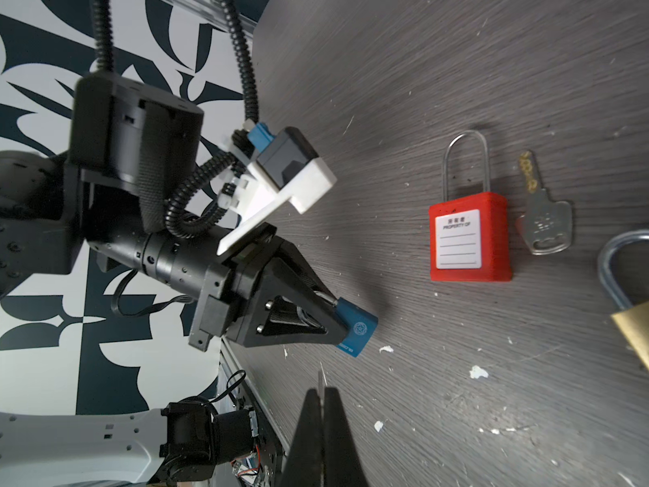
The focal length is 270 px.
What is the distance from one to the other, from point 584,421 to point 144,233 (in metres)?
0.269

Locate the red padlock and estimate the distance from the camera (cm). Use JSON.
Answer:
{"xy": [470, 242], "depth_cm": 15.2}

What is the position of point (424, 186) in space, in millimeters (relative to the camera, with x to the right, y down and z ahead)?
(75, -40, 206)

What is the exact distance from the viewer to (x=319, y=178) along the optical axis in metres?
0.173

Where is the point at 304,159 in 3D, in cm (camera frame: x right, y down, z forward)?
(-1.3, -4.9, 17.0)

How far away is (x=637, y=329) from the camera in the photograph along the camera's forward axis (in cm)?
10.5

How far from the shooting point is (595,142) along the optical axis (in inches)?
4.99

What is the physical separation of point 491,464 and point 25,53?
875mm

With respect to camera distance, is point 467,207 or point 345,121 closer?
point 467,207

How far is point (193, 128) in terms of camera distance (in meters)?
0.183

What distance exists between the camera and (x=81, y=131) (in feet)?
0.522

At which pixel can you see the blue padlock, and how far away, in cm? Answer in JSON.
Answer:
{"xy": [356, 331], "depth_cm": 21.3}

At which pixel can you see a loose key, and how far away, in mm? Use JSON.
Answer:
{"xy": [543, 216], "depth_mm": 140}

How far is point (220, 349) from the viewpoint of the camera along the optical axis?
0.719 metres

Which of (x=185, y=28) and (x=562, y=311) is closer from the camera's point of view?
(x=562, y=311)

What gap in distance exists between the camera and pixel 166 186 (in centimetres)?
17.4

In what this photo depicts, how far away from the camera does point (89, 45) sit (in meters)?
0.559

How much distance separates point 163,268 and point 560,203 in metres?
0.240

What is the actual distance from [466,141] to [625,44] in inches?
2.86

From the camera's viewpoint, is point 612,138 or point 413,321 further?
point 413,321
